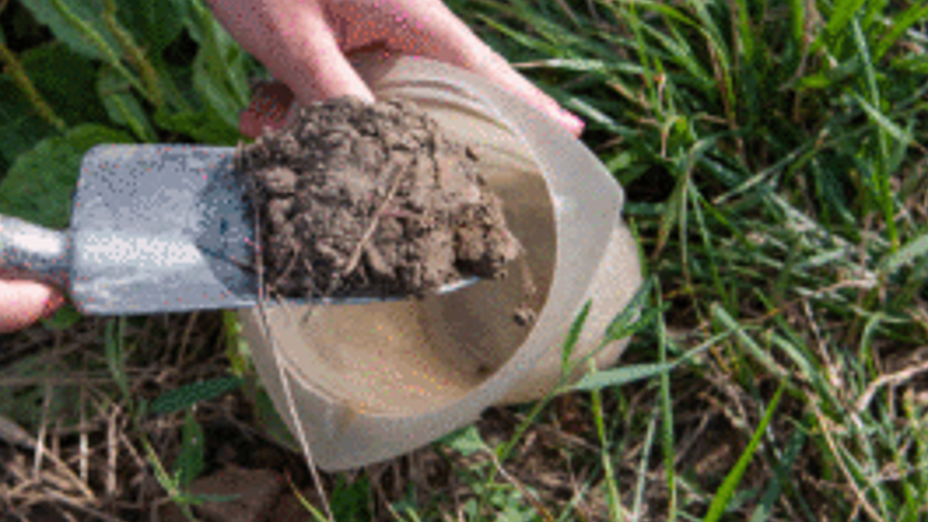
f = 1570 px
<question>Is the breadth of the beige cardboard container smaller than 30 centimeters? True or false?</question>
<answer>true</answer>
<question>How much length does the clump of soil have?</question>
<answer>around 11 centimeters</answer>
<question>Find the distance between the beige cardboard container and the camera.</question>
<answer>around 70 centimeters</answer>
